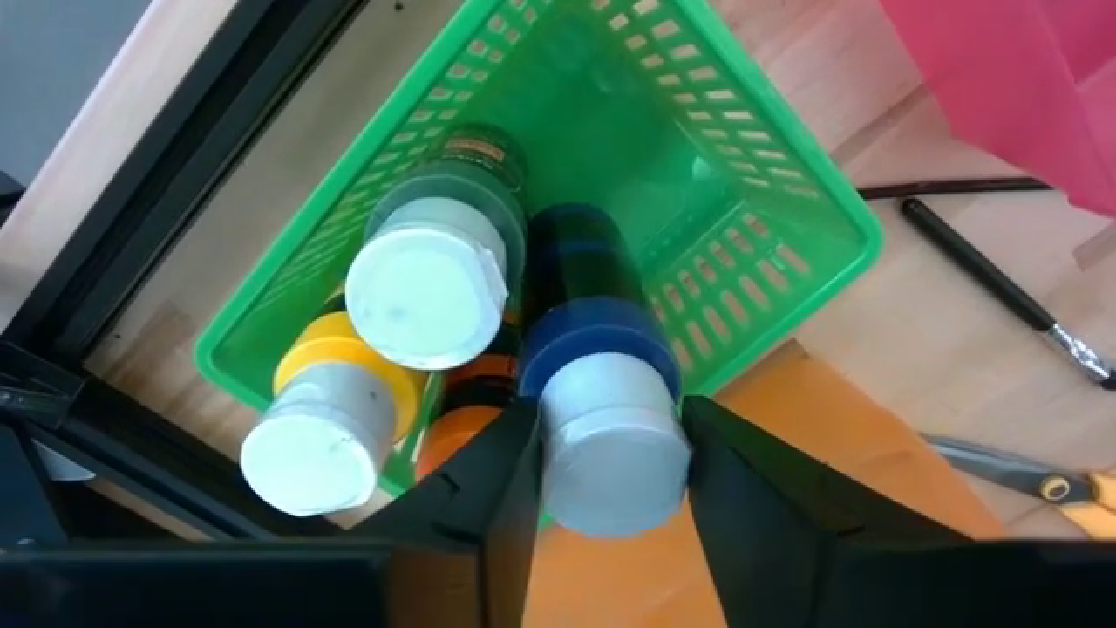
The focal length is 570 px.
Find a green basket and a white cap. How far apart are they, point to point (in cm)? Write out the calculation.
Green basket: pixel (649, 119), depth ~ 18.0 cm
White cap: pixel (428, 271), depth ~ 9.6 cm
Offset in the image plane ~ 7.5 cm
Depth offset = 18.0 - 9.6 = 8.4 cm
Distance = sqrt(offset in the image plane**2 + depth offset**2) = sqrt(7.5**2 + 8.4**2) = 11.3 cm
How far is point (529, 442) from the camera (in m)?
0.084
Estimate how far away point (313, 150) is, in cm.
18.1
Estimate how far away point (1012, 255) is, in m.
0.208
